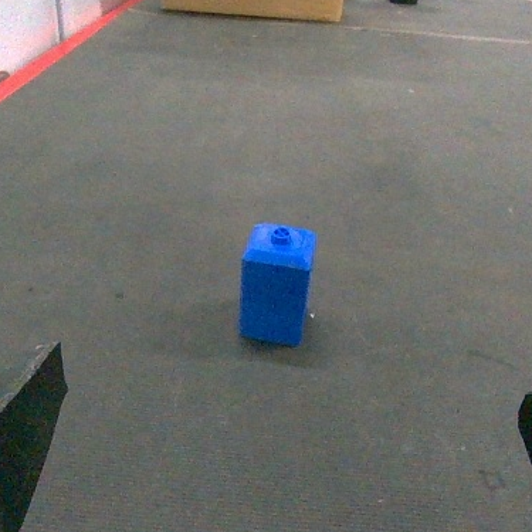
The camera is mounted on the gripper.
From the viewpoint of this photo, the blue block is 38.2cm away.
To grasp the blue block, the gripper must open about 4.8cm.
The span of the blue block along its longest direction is 8.4cm.
